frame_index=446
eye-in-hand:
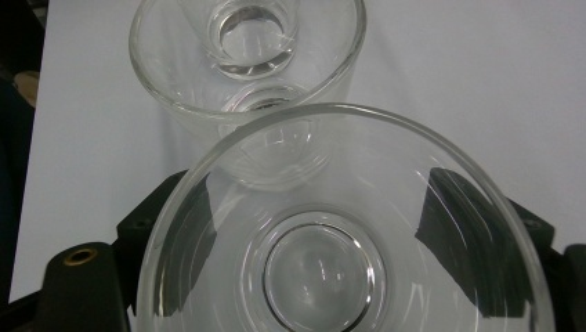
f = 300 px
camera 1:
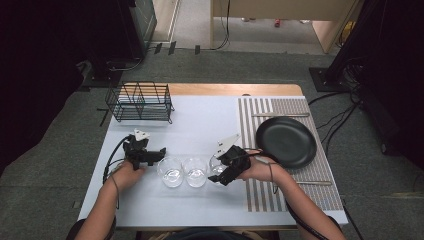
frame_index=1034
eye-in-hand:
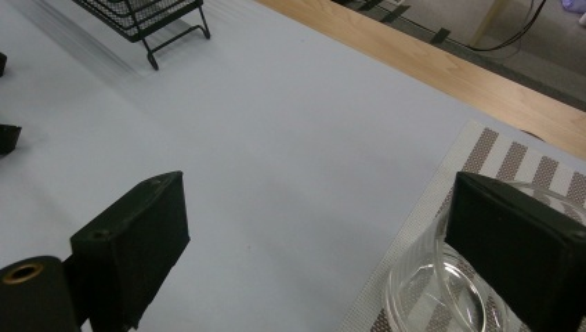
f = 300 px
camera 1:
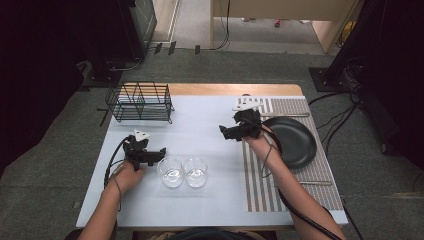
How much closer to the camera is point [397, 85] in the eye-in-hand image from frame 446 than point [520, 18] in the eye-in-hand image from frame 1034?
1166 millimetres.
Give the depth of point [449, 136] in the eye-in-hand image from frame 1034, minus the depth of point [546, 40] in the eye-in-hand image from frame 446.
55 millimetres.
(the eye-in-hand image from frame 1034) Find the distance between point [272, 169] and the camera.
222 millimetres.
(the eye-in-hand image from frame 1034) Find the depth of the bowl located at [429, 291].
177 millimetres.
